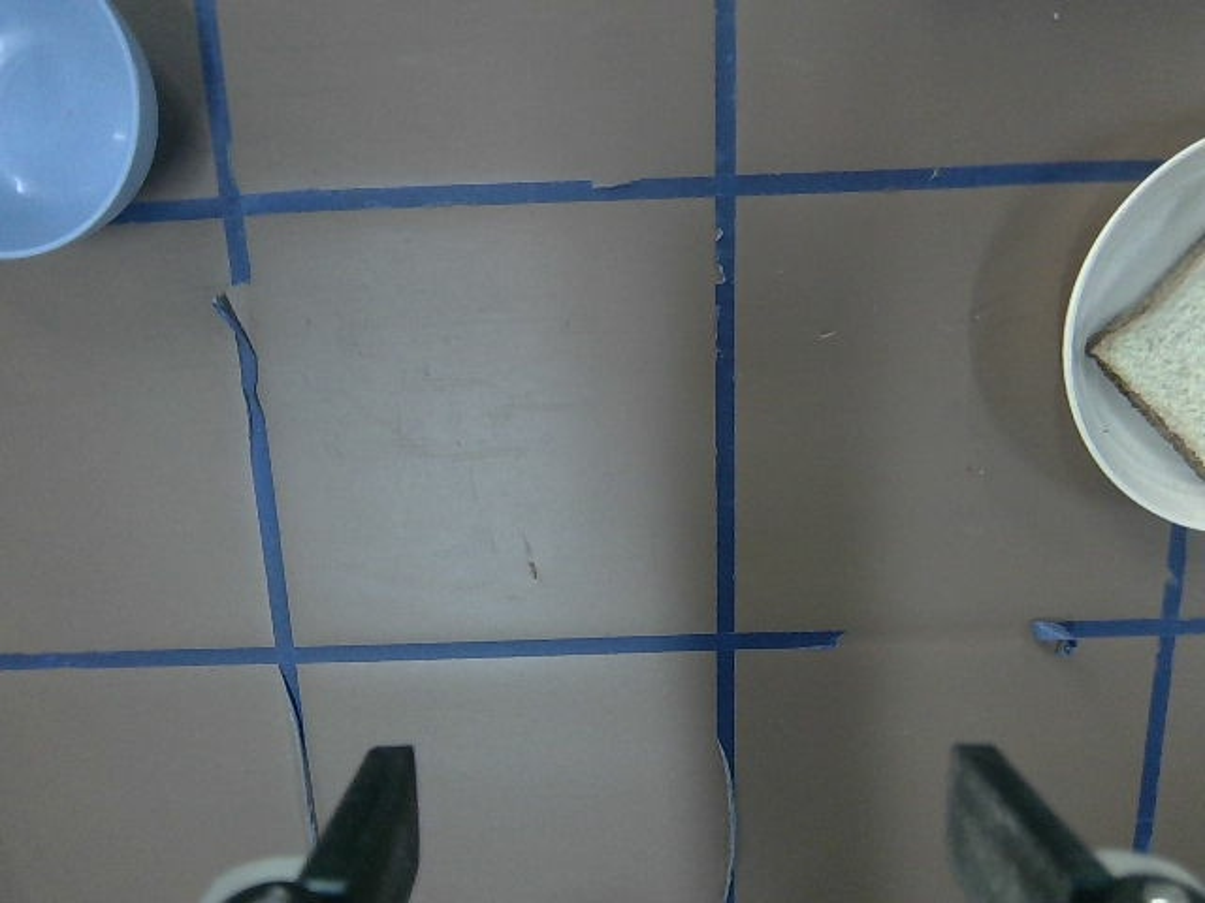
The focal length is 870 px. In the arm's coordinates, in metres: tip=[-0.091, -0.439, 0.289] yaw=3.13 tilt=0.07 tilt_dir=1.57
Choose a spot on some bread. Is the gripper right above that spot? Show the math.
Bread: pixel (1153, 348)
Spot straight below the gripper: (634, 463)
Error right in the picture ≈ 0.250 m
Error up in the picture ≈ 0.055 m
Picture right, in the arm's axes = (cos(yaw), sin(yaw)) = (cos(3.13), sin(3.13)) = (-1.000, 0.012)
Picture up, in the arm's axes = (-sin(yaw), cos(yaw)) = (-0.012, -1.000)
Move = error right · picture right + error up · picture up = 0.250 · (-1.000, 0.012) + 0.055 · (-0.012, -1.000) = (-0.251, -0.052) m
Goal = tip + move = (-0.091, -0.439) + (-0.251, -0.052) = (-0.342, -0.491) m
Length of the move = √((-0.251)² + (-0.052)²) = 0.256 m
Lined up (within 0.02 m)? 0.256 ≥ 0.02, so no
